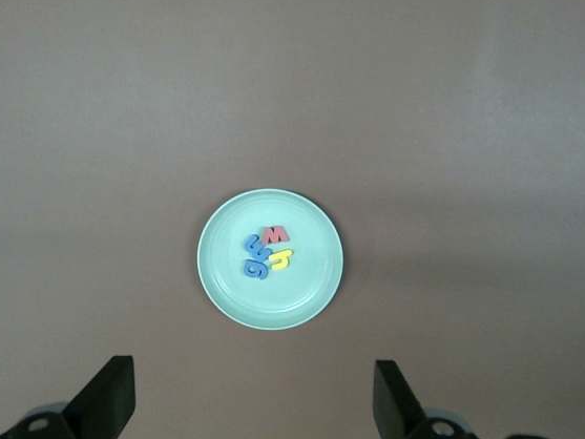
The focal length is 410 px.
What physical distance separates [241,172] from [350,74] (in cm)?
19.5

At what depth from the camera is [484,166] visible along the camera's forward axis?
559 mm

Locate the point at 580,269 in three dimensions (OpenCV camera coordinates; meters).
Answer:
(0.407, 0.071, 0.583)

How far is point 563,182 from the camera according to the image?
0.562 metres

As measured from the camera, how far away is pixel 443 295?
0.589 meters

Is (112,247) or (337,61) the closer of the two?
(337,61)

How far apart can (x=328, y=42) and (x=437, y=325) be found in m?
0.424

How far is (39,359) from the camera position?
609 millimetres

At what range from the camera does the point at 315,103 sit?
1.792ft

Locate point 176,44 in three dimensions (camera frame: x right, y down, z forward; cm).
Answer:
(-15.3, -23.1, 53.4)

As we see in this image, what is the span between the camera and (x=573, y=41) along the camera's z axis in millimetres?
534

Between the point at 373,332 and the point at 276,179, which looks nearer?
the point at 276,179

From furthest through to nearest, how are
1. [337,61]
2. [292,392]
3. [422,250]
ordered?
[292,392] → [422,250] → [337,61]

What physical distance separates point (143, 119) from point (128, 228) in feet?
0.508

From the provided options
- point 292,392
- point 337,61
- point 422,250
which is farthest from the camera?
point 292,392

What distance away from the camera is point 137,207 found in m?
0.570

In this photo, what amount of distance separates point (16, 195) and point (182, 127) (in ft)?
0.860

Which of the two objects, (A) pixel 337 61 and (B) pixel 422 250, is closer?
(A) pixel 337 61

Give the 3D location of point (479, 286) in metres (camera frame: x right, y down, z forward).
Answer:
(0.267, 0.096, 0.587)

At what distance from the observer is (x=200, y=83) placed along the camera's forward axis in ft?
1.778

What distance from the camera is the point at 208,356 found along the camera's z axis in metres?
0.607

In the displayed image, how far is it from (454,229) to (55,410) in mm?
549

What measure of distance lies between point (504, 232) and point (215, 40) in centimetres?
47.3
